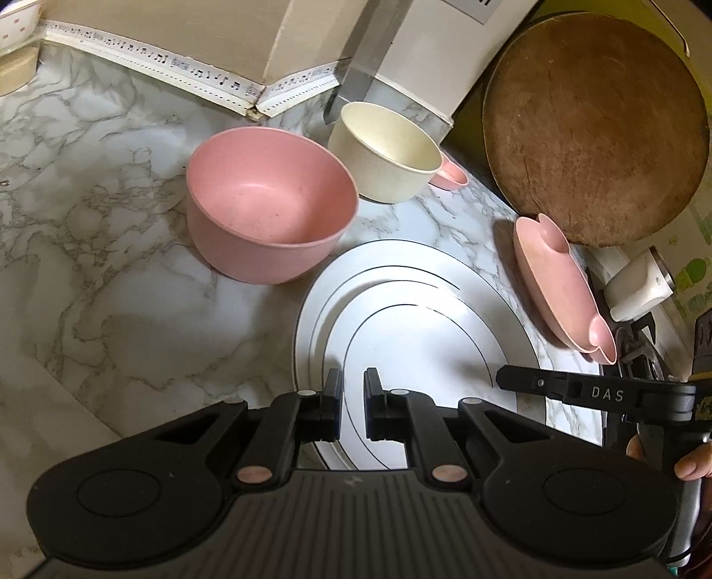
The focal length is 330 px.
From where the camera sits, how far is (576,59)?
25.7 centimetres

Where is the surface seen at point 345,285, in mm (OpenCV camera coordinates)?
(-5, -7, 213)

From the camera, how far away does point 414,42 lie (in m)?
0.34

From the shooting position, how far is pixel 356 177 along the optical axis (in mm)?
291

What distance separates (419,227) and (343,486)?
30.5 cm

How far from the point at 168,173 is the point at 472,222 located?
34.1 centimetres

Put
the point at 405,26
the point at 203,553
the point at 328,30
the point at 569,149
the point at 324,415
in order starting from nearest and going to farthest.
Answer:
the point at 203,553, the point at 324,415, the point at 328,30, the point at 405,26, the point at 569,149

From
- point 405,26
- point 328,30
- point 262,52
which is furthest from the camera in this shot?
point 405,26

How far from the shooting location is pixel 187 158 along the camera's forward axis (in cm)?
25.1

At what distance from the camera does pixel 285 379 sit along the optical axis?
7.71 inches

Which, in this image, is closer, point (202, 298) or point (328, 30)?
point (202, 298)

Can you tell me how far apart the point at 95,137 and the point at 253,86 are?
6.55 inches

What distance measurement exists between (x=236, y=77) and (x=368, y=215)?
0.577 feet

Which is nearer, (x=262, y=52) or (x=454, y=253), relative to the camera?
(x=262, y=52)

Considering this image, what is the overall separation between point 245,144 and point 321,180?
2.55 inches

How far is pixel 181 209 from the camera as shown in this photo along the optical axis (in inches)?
8.80

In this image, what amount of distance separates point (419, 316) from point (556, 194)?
35.8cm

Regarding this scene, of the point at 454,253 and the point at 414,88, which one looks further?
the point at 414,88

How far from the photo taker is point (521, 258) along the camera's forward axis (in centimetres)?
34.9

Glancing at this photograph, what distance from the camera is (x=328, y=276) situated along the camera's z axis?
0.664ft

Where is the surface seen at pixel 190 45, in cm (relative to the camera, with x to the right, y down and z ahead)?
(-14.1, -22.0, 20.3)

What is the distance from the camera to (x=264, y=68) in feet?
0.68

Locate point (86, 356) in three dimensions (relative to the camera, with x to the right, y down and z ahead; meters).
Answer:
(-0.154, 0.034, 0.146)
